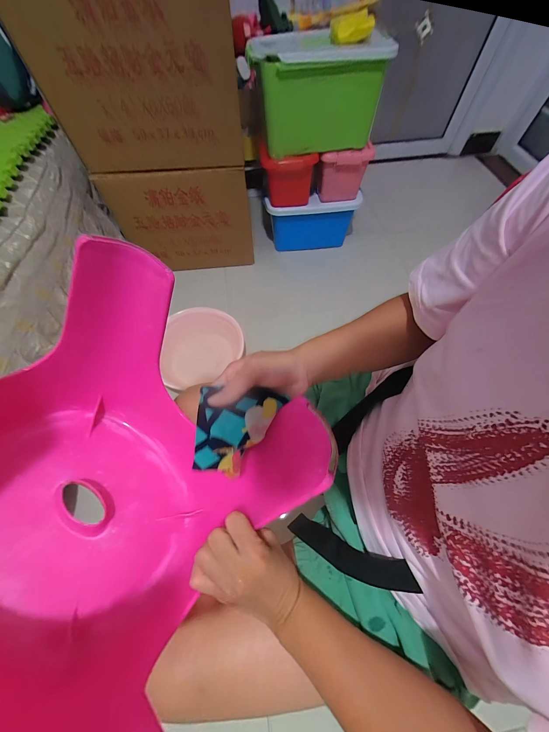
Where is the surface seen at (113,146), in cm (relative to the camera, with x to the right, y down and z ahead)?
(-52.6, -71.8, 85.5)

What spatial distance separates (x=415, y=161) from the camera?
1.575 metres

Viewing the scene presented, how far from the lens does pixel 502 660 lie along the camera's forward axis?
172mm

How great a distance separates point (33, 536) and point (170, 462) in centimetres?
16.5

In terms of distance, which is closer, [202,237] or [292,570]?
[292,570]

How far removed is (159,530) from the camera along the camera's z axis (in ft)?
1.163

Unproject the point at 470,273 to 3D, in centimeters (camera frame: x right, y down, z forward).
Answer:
(17.9, -8.4, 23.9)

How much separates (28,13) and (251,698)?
1342 mm

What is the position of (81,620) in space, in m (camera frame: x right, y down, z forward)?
(-0.200, 0.264, 0.271)

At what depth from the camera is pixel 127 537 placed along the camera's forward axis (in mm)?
332

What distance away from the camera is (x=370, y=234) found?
151.3 centimetres

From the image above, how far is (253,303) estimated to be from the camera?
5.074 feet

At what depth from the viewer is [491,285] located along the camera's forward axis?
0.680 ft

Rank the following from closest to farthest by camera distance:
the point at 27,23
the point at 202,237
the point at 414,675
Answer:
the point at 414,675 → the point at 27,23 → the point at 202,237

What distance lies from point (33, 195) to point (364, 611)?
1266 mm

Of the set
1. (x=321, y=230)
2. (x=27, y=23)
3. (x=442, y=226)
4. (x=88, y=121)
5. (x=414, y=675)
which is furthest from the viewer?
(x=442, y=226)

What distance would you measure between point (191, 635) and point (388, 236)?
6.021 feet

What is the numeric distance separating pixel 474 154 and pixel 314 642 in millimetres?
2452

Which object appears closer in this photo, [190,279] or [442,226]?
[190,279]

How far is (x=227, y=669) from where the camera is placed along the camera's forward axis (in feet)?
0.875

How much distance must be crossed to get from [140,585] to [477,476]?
1.244 ft

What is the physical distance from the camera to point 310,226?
1.157m
